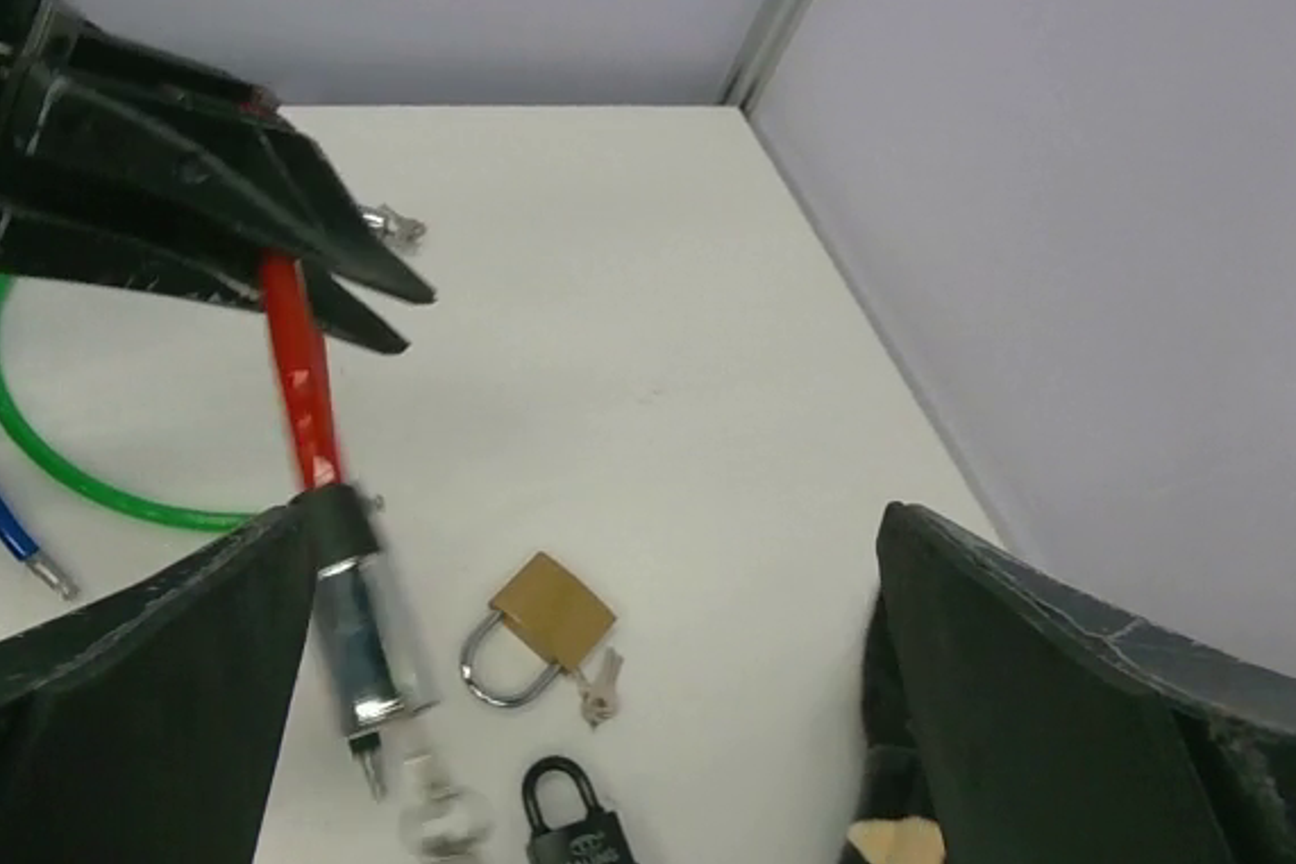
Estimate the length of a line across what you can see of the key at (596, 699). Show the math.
True size ≈ 4.6 cm
Endpoints: (594, 728), (601, 654)
Size in pixels = √((601 − 594)² + (728 − 654)²) = 74 px
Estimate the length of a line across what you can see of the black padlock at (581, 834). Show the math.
True size ≈ 5.3 cm
Endpoints: (527, 853), (619, 822)
Size in pixels = √((619 − 527)² + (853 − 822)²) = 97 px
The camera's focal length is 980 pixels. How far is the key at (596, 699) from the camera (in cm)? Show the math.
Depth = focal length × true size ÷ size in pixels = 980 × 4.6 ÷ 74 = 60.9 cm
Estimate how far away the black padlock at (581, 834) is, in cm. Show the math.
Depth = focal length × true size ÷ size in pixels = 980 × 5.3 ÷ 97 = 53.5 cm
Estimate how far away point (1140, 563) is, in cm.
72.1
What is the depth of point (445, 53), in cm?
87.1
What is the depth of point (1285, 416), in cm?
61.9
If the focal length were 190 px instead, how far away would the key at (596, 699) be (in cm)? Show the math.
Depth = focal length × true size ÷ size in pixels = 190 × 4.6 ÷ 74 = 11.8 cm
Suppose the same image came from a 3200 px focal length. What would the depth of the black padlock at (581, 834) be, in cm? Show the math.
Depth = focal length × true size ÷ size in pixels = 3200 × 5.3 ÷ 97 = 174.8 cm
